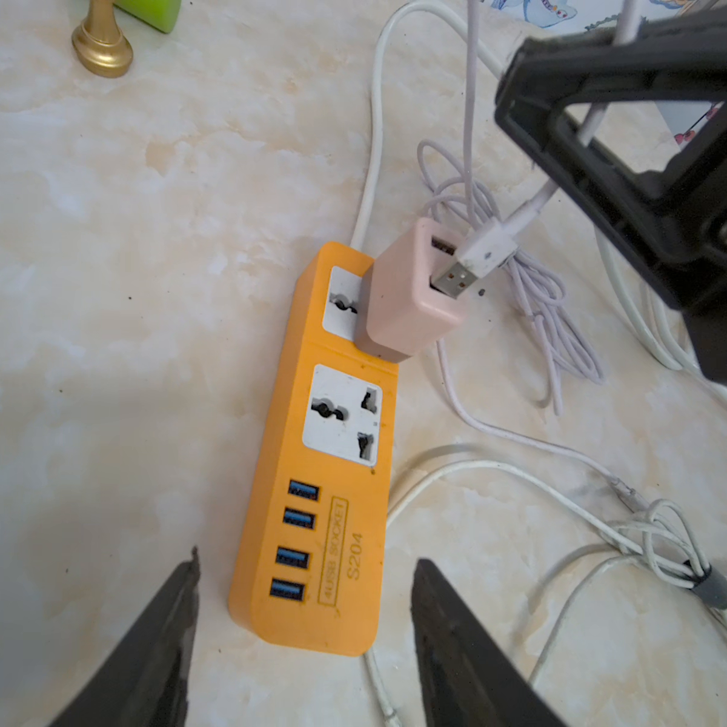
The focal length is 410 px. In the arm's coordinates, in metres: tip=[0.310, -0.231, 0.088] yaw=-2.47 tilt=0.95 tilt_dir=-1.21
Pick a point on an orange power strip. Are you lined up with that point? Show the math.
Orange power strip: at (308, 574)
Spot straight below the gripper: (254, 574)
Offset right in the picture ≈ 0.019 m
Offset up in the picture ≈ -0.001 m
Picture right, in the arm's axes = (cos(yaw), sin(yaw)) = (cos(-2.47), sin(-2.47)) = (-0.783, -0.622)
Picture up, in the arm's axes = (-sin(yaw), cos(yaw)) = (0.622, -0.783)
Move = offset right × picture right + offset up × picture up = 0.019 × (-0.783, -0.622) + (-0.001) × (0.622, -0.783) = (-0.015, -0.011) m
Goal = tip + move = (0.310, -0.231) + (-0.015, -0.011) = (0.295, -0.242) m
Length of the move = √((-0.015)² + (-0.011)²) = 0.019 m
Lined up (within 0.02 m)? 0.019 < 0.02, so yes
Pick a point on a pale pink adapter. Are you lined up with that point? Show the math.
Pale pink adapter: at (408, 314)
Spot straight below the gripper: (254, 574)
Offset right in the picture ≈ 0.044 m
Offset up in the picture ≈ 0.081 m
Picture right, in the arm's axes = (cos(yaw), sin(yaw)) = (cos(-2.47), sin(-2.47)) = (-0.783, -0.622)
Picture up, in the arm's axes = (-sin(yaw), cos(yaw)) = (0.622, -0.783)
Move = offset right × picture right + offset up × picture up = 0.044 × (-0.783, -0.622) + 0.081 × (0.622, -0.783) = (0.016, -0.091) m
Goal = tip + move = (0.310, -0.231) + (0.016, -0.091) = (0.326, -0.322) m
Length of the move = √(0.016² + (-0.091)²) = 0.092 m
Lined up (within 0.02 m)? 0.092 ≥ 0.02, so no
